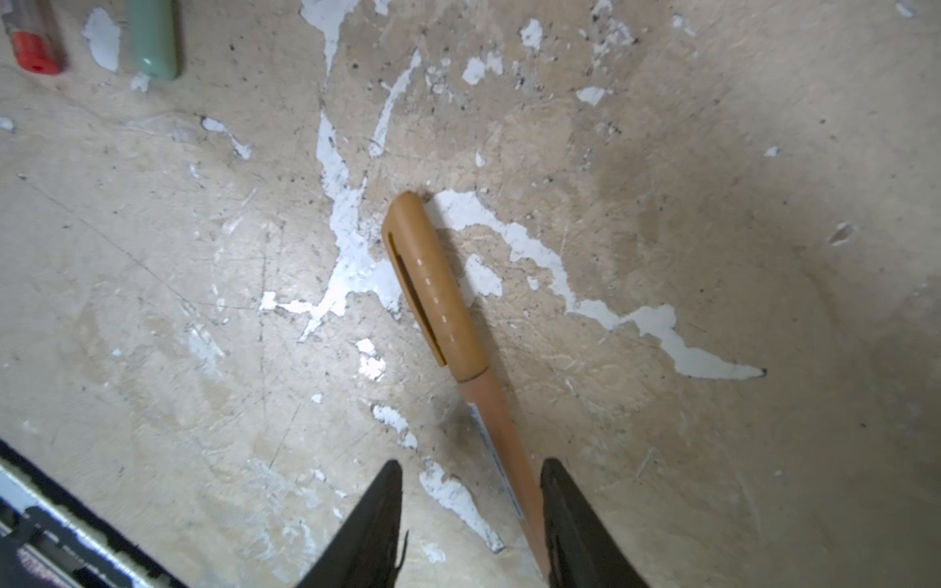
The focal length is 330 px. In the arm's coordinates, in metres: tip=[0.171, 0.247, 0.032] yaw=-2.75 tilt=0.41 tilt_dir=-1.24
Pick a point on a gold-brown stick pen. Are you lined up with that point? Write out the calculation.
Gold-brown stick pen: at (505, 433)
Spot straight below the gripper: (468, 438)
Offset right in the image: about 0.011 m
Offset up in the image: about 0.006 m
Image right, in the arm's axes = (cos(yaw), sin(yaw)) = (cos(-2.75), sin(-2.75)) = (-0.924, -0.382)
Image up, in the arm's axes = (-sin(yaw), cos(yaw)) = (0.382, -0.924)
Move = offset right * image right + offset up * image up = 0.011 * (-0.924, -0.382) + 0.006 * (0.382, -0.924) = (-0.008, -0.010) m
Target = tip + move = (0.171, 0.247) + (-0.008, -0.010) = (0.163, 0.237) m
Distance to move = sqrt((-0.008)^2 + (-0.010)^2) = 0.013 m
Lined up (within 0.02 m)? 0.013 < 0.02, so yes
